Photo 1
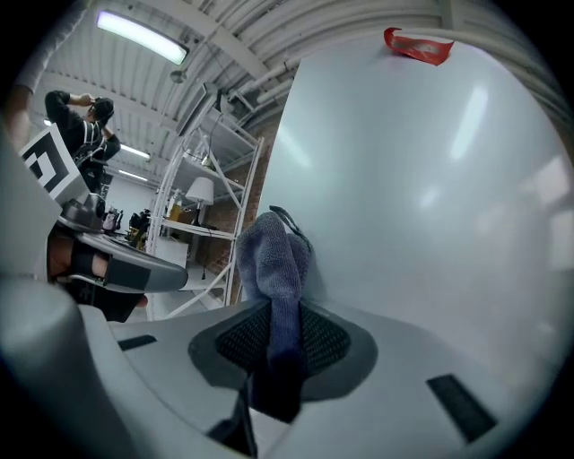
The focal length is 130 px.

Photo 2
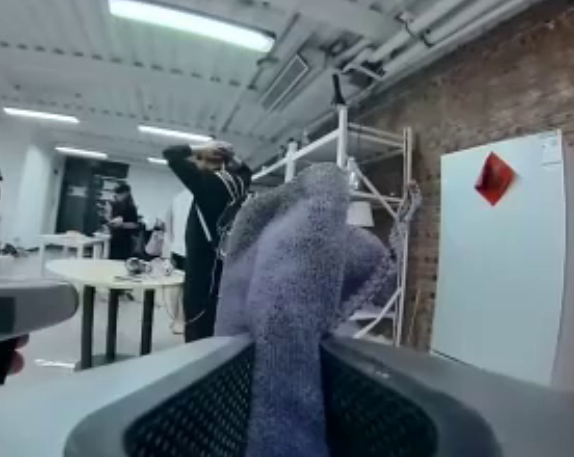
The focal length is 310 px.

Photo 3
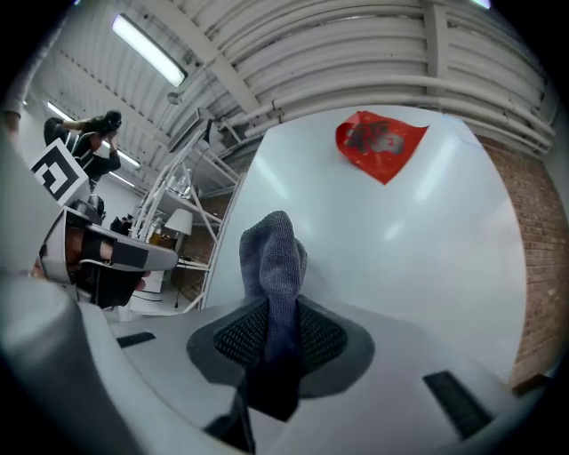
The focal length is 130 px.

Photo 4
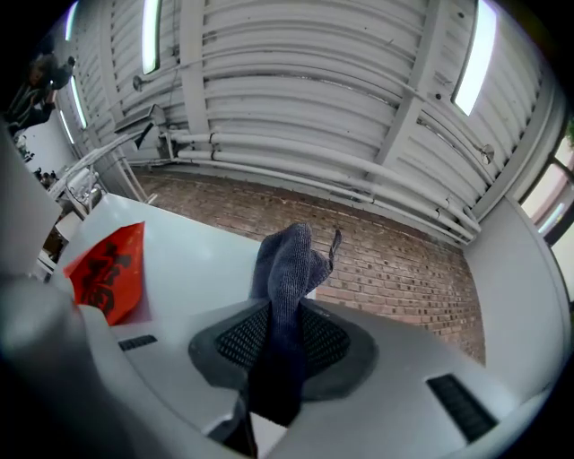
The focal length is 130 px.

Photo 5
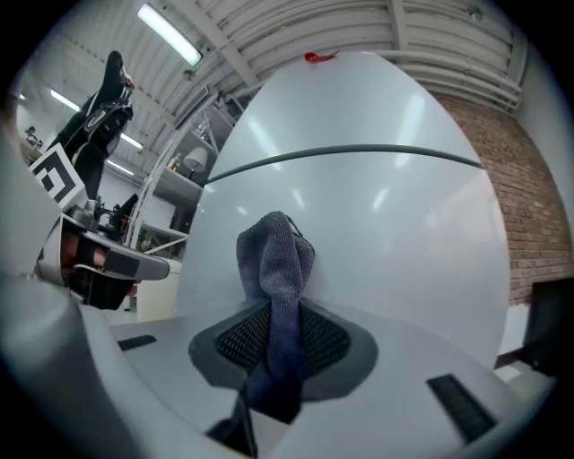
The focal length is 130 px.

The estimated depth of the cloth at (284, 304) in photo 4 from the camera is 9.3 centimetres.
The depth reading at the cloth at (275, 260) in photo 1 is 9.9 centimetres.
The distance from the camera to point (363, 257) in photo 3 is 13.0 centimetres.
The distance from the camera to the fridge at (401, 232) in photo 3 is 11.9 centimetres.
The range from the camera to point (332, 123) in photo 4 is 100.9 centimetres.
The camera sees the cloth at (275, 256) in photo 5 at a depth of 9.9 centimetres.
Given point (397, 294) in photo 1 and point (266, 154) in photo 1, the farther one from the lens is point (266, 154) in photo 1.
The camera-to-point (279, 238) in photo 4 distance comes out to 12.2 centimetres.
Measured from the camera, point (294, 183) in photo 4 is 127.7 centimetres away.
